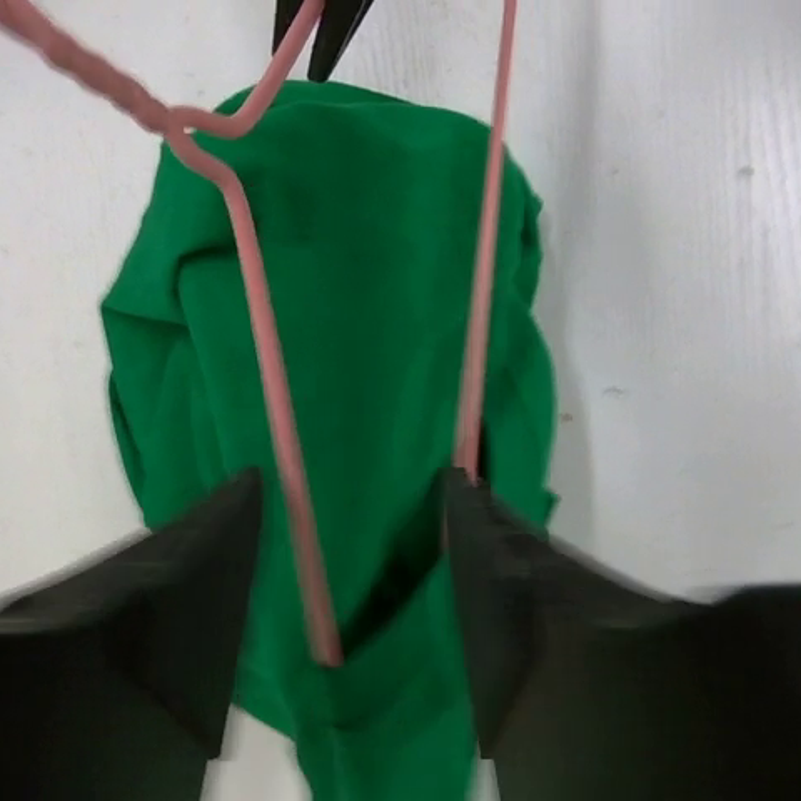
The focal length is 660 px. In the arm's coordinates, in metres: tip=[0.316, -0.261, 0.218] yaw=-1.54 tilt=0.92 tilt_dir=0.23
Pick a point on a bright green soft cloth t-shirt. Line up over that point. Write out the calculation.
Bright green soft cloth t-shirt: pixel (361, 179)
Spot straight below the gripper: (461, 440)
Gap right in the picture ≈ -0.030 m
Gap up in the picture ≈ 0.113 m
Picture right, in the arm's axes = (cos(yaw), sin(yaw)) = (cos(-1.54), sin(-1.54)) = (0.031, -1.000)
Picture up, in the arm's axes = (-sin(yaw), cos(yaw)) = (1.000, 0.031)
Move = gap right × picture right + gap up × picture up = -0.030 × (0.031, -1.000) + 0.113 × (1.000, 0.031) = (0.112, 0.034) m
Target = tip + move = (0.316, -0.261) + (0.112, 0.034) = (0.428, -0.227) m
Distance to move = √(0.112² + 0.034²) = 0.117 m
Already lined up (within 0.02 m)? 0.117 ≥ 0.02, so no
